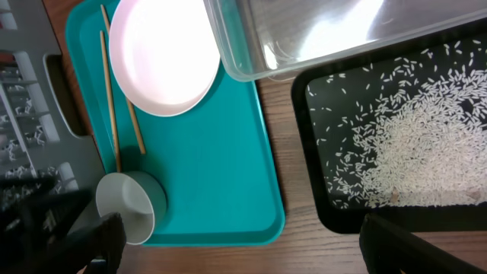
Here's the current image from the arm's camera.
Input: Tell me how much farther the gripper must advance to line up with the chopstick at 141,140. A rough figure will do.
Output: roughly 290 mm
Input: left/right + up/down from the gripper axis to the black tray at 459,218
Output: right 226 mm, down 112 mm
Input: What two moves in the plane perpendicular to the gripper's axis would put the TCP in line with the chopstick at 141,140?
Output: left 165 mm, down 102 mm
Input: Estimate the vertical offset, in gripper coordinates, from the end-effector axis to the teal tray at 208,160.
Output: down 114 mm
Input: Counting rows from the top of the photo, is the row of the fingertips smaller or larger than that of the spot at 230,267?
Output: smaller
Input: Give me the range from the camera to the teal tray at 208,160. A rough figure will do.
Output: roughly 365 mm
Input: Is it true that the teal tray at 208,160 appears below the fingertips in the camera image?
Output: no
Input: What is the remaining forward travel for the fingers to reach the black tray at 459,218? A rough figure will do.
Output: roughly 126 mm
